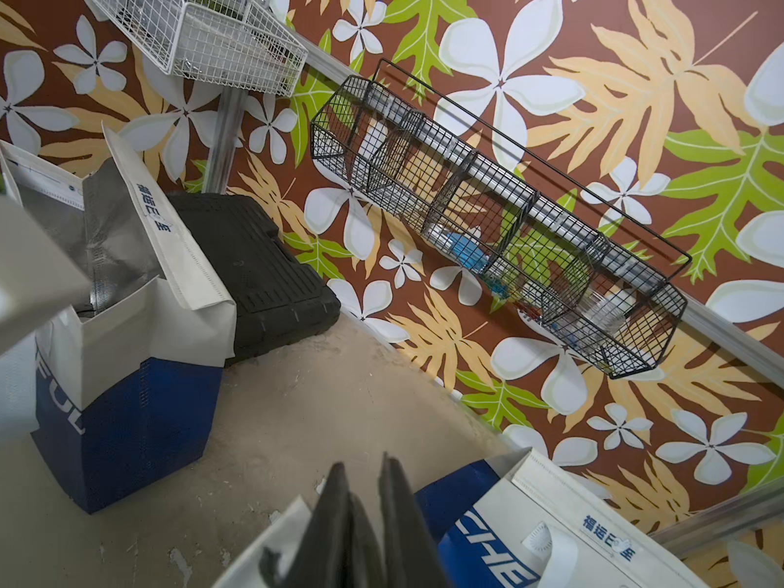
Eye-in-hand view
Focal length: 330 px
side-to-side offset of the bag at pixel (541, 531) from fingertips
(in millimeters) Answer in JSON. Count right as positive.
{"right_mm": 155}
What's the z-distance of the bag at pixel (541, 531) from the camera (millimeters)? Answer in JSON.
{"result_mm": 292}
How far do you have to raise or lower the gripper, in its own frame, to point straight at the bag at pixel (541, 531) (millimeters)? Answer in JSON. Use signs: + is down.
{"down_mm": 219}
